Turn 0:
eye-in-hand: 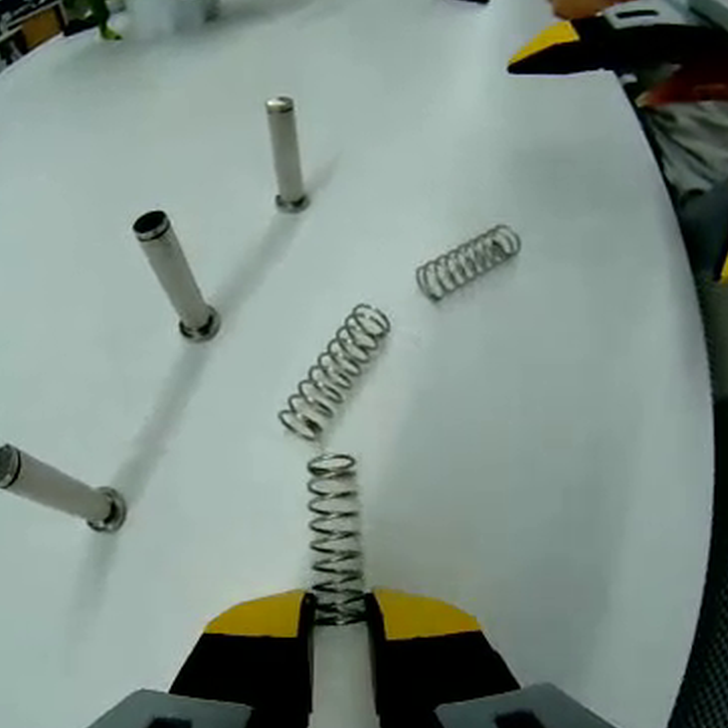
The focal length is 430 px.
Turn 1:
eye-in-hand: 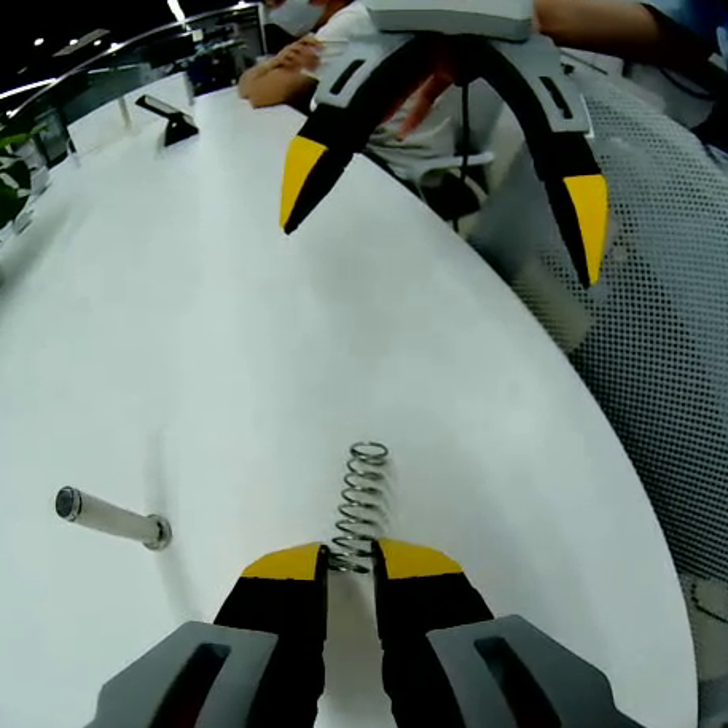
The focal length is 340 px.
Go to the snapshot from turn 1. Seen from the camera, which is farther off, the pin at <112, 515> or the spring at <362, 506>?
spring
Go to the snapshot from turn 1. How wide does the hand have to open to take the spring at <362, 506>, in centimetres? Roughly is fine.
2
